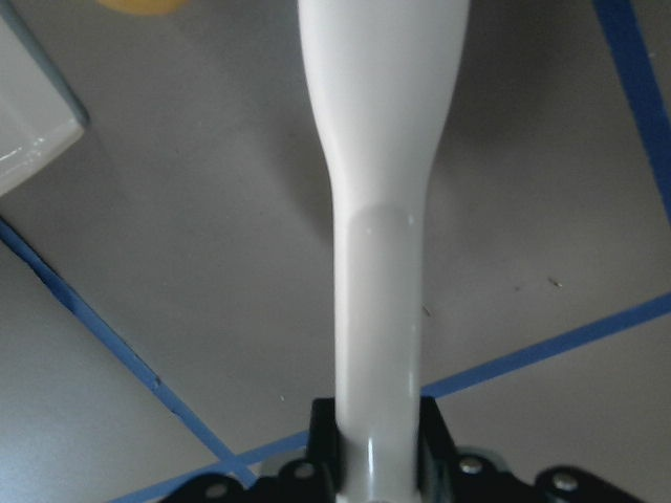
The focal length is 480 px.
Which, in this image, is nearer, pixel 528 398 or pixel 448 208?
pixel 448 208

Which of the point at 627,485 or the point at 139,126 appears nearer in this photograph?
the point at 139,126

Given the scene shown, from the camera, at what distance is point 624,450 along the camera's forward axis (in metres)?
0.236

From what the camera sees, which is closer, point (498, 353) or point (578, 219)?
point (578, 219)

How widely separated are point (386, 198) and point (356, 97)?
2.4 centimetres

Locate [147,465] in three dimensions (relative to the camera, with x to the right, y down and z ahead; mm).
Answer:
(-111, 124, 275)

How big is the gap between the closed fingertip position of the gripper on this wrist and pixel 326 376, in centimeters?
7.9

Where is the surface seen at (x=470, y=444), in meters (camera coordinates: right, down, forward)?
(0.067, 0.103, 0.253)

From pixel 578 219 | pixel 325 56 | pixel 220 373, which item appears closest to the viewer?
pixel 325 56

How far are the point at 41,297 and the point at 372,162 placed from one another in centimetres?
19.2

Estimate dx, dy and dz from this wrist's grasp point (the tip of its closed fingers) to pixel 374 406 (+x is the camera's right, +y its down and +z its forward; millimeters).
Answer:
(-2, -20, -37)

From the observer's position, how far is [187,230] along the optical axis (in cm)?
20.3

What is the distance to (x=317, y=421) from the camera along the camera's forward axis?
140mm

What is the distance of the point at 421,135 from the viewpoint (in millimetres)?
113

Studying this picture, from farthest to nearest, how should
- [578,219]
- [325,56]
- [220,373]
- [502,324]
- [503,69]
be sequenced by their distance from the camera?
[220,373], [502,324], [578,219], [503,69], [325,56]

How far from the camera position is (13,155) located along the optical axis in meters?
0.192

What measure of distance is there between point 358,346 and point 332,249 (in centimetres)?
8.6

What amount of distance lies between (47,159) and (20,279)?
0.216 feet

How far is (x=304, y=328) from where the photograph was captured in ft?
0.733

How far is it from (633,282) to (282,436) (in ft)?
0.601

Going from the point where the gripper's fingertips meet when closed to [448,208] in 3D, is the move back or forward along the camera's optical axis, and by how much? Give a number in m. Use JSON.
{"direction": "forward", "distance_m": 0.030}

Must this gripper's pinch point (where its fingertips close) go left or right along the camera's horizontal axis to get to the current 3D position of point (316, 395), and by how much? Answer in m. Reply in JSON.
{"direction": "left", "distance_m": 0.024}

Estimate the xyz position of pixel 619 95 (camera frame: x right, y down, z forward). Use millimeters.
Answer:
(94, -52, 163)

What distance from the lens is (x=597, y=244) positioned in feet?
0.616

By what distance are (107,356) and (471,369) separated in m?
0.177

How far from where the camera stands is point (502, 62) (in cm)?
16.2

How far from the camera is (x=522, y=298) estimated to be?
8.06 inches
